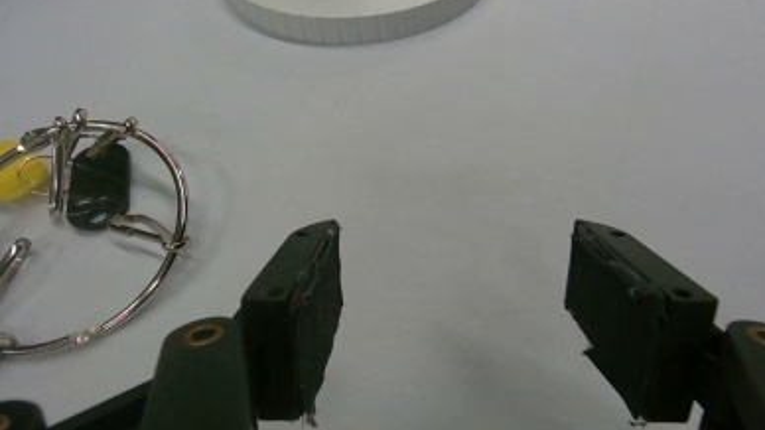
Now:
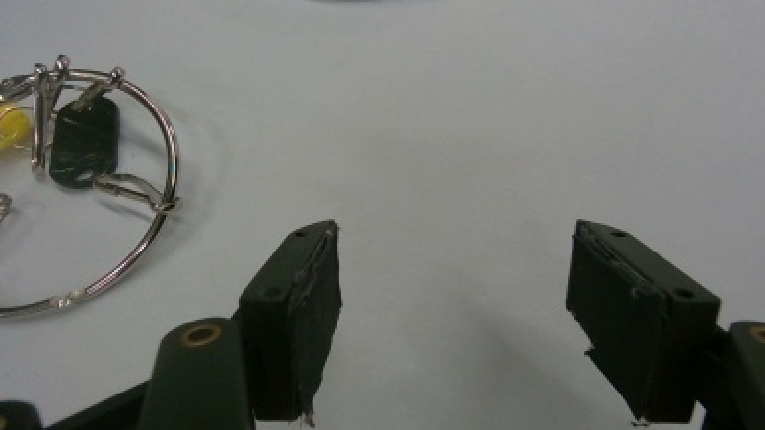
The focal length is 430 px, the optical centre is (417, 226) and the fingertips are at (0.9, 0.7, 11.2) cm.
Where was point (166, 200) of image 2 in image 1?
[176, 239]
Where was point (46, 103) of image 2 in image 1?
[64, 152]
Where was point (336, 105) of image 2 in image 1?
[334, 142]
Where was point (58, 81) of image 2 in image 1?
[75, 132]
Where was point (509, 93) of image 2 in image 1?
[499, 121]
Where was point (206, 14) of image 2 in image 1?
[209, 63]
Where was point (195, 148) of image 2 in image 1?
[202, 188]
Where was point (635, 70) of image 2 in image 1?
[619, 93]
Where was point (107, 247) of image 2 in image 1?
[121, 285]
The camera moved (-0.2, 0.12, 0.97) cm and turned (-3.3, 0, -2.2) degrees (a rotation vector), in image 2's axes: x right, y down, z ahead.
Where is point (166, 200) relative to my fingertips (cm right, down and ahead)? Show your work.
Match in image 1: (176, 239)
Lens distortion: small
Without the rotation = (176, 239) rotated by (3.3, 0, 2.2) degrees = (176, 205)
Parallax in x = 176 - 166 = 10 px
Pixels from centre = 176 - 417 = -241 px
Depth = (focal length · move right - pixels from centre · move ahead) / parallax = (430 · (-0.2) - (-241) · 0.97) / 10 = (-86 - (-233.77)) / 10 = 147.77 / 10 = 14.8 cm
Right of the camera = (x - centre x) · depth / focal length = (166 - 417) · 14.8 / 430 = -8.6 cm
Down from the camera = (y - centre y) · depth / focal length = (200 - 226) · 14.8 / 430 = -0.9 cm
Offset = (right, down, depth) - fingertips = (-8.6, -0.9, 14.8) - (0.9, 0.7, 11.2) = (-9.5, -1.6, 3.6) cm
Between the fingers? no
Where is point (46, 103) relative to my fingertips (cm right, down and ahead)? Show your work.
Match in image 1: (64, 152)
Lens distortion: small
Without the rotation = (64, 152) rotated by (3.3, 0, 2.2) degrees = (63, 112)
Parallax in x = 63 - 46 = 17 px
Pixels from centre = 63 - 417 = -354 px
Depth = (focal length · move right - pixels from centre · move ahead) / parallax = (430 · (-0.2) - (-354) · 0.97) / 17 = (-86 - (-343.38)) / 17 = 257.38 / 17 = 15.1 cm
Right of the camera ≈ -13.2 cm
Down from the camera ≈ -4.4 cm
Offset = (right, down, depth) - fingertips = (-13.2, -4.4, 15.1) - (0.9, 0.7, 11.2) = (-14.1, -5.1, 3.9) cm
Between the fingers? no
